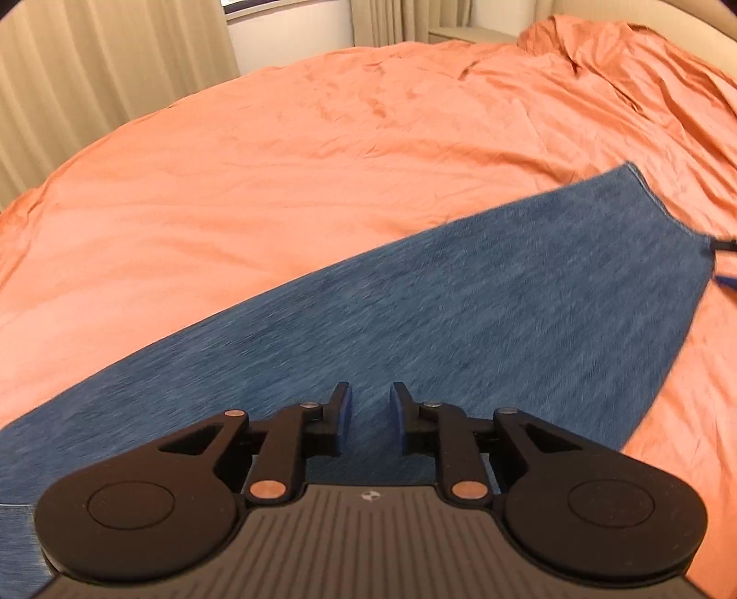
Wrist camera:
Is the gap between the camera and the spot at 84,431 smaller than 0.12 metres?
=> no
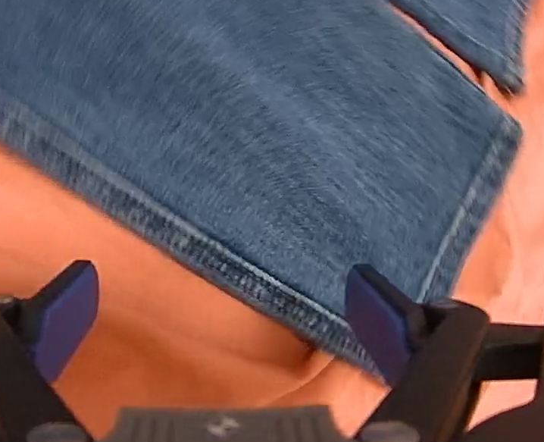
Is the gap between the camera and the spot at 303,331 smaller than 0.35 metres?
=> yes
